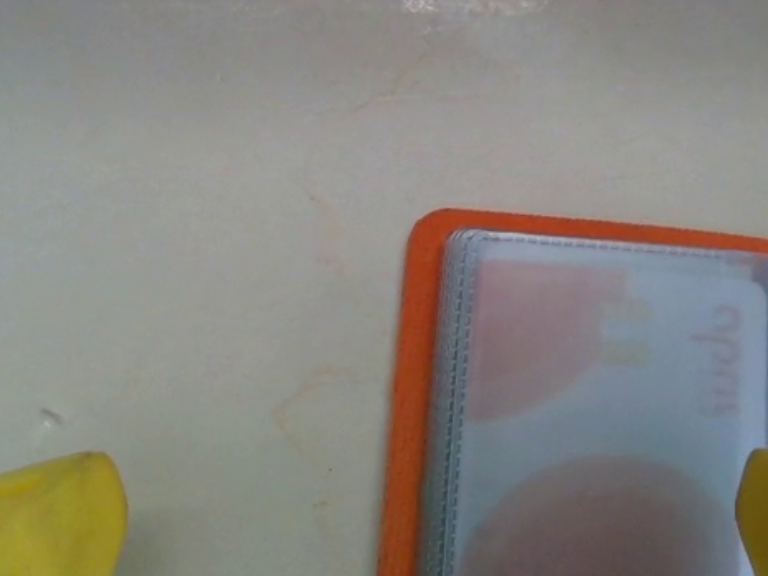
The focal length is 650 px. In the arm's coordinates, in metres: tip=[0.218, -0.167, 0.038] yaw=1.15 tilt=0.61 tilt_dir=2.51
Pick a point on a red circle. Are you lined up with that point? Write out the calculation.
Red circle: pixel (600, 525)
Spot straight below the gripper: (410, 456)
Offset right in the picture ≈ 0.036 m
Offset up in the picture ≈ -0.014 m
Picture right, in the arm's axes = (cos(yaw), sin(yaw)) = (cos(1.15), sin(1.15)) = (0.408, 0.913)
Picture up, in the arm's axes = (-sin(yaw), cos(yaw)) = (-0.913, 0.408)
Move = offset right × picture right + offset up × picture up = 0.036 × (0.408, 0.913) + (-0.014) × (-0.913, 0.408) = (0.027, 0.027) m
Target = tip + move = (0.218, -0.167) + (0.027, 0.027) = (0.245, -0.140) m
Distance to move = √(0.027² + 0.027²) = 0.038 m
Lined up (within 0.02 m)? 0.038 ≥ 0.02, so no
